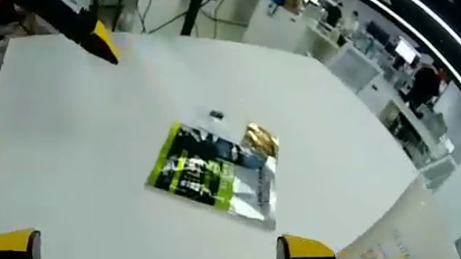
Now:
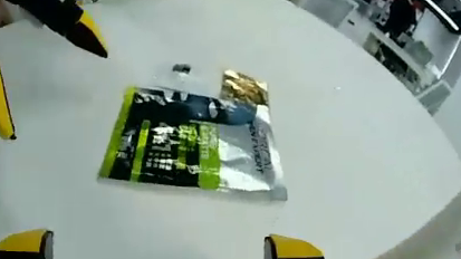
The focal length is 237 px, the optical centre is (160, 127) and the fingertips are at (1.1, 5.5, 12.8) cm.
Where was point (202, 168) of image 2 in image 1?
[219, 195]
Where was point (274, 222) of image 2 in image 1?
[264, 244]
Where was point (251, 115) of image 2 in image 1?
[262, 163]
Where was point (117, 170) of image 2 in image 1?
[160, 182]
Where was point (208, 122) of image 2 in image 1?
[229, 162]
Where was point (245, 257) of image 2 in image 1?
out of view
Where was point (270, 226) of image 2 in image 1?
[262, 245]
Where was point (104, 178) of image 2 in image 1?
[150, 186]
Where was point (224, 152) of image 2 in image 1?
[237, 186]
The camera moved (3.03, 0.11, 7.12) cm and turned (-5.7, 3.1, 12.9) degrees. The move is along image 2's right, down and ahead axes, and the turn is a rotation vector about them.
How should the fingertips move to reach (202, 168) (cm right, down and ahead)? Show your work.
Match in image 1: (219, 195)
Lens distortion: too large to triangulate
Depth ≈ 19.1 cm
Right of the camera = (x − centre x) × depth ÷ focal length = (202 − 160) × 19.1 ÷ 237 = 3.4 cm
Down from the camera = (y − centre y) × depth ÷ focal length = (168 − 127) × 19.1 ÷ 237 = 3.3 cm
From the fingertips = (right, down, depth) − fingertips = (3.4, 3.3, 19.1) − (1.1, 5.5, 12.8) = (2.3, -2.2, 6.3) cm
Between the fingers? no
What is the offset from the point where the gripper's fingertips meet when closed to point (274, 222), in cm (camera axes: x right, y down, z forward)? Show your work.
Match in image 1: (264, 244)
Lens distortion: too large to triangulate
Depth ≈ 16.5 cm
Right of the camera ≈ 9.2 cm
Down from the camera ≈ 7.7 cm
From the fingertips = (right, down, depth) − fingertips = (9.2, 7.7, 16.5) − (1.1, 5.5, 12.8) = (8.1, 2.2, 3.7) cm
Between the fingers? no
